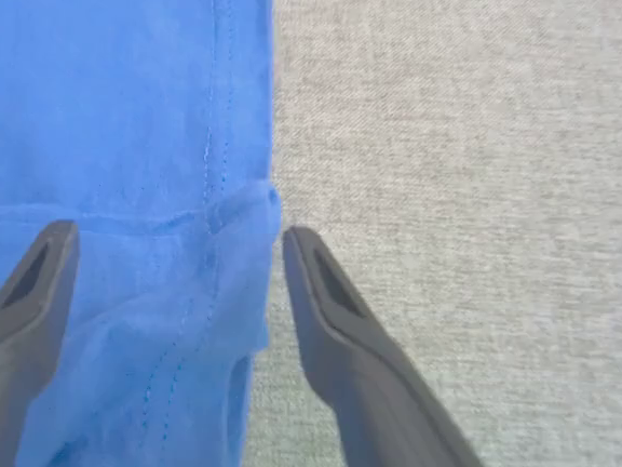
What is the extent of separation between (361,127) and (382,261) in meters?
0.037

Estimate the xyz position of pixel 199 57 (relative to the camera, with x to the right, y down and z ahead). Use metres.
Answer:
(-0.031, -0.050, 0.147)

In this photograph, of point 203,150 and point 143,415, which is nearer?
point 143,415

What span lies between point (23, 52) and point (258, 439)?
0.401 ft

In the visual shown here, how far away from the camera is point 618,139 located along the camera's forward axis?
0.532 feet

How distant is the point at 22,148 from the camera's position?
12.9cm

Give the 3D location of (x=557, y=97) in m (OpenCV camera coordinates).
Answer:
(0.065, -0.037, 0.164)

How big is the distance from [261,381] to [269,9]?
10.6cm

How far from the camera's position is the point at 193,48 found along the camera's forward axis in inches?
5.84

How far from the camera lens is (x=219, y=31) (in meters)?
0.151

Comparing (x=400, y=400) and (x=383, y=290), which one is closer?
(x=400, y=400)

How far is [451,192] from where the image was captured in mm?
149

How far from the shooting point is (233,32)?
0.152m

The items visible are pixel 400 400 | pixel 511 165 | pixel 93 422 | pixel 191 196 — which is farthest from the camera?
pixel 511 165

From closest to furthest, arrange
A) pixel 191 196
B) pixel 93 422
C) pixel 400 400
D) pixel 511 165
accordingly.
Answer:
1. pixel 400 400
2. pixel 93 422
3. pixel 191 196
4. pixel 511 165

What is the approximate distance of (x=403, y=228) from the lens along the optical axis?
0.144 m

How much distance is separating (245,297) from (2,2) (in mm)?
118

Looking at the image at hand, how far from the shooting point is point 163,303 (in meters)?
0.117

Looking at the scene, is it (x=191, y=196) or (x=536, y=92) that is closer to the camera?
(x=191, y=196)

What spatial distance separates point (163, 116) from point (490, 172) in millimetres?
86

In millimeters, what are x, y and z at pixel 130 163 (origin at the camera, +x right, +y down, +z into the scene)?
(-47, -18, 133)

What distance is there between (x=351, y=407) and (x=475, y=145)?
9.4 cm

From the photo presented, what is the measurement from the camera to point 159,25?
14.9cm
